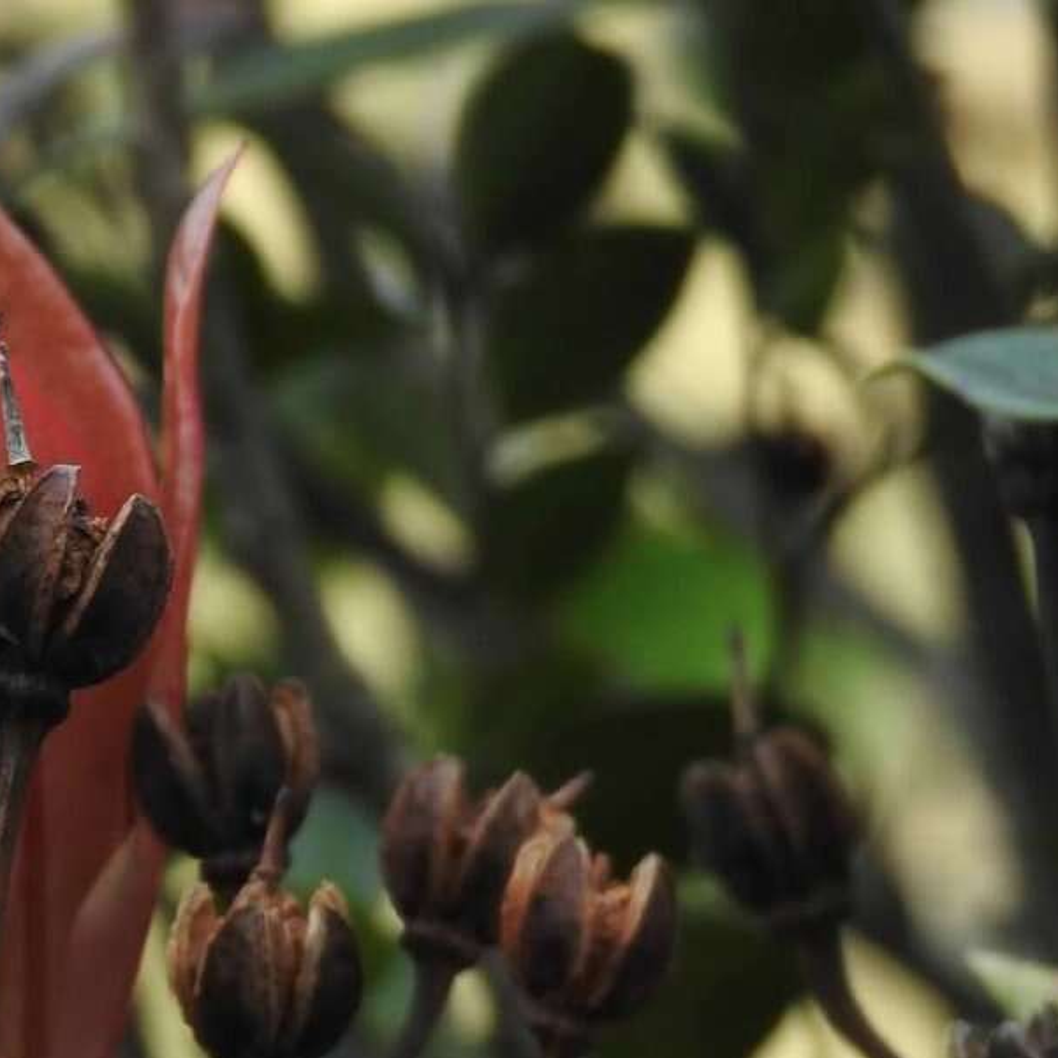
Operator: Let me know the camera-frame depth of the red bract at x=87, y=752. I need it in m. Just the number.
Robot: 0.256
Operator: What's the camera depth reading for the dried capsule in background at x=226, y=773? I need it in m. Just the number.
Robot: 0.249
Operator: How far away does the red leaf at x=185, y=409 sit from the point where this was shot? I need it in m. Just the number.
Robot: 0.252
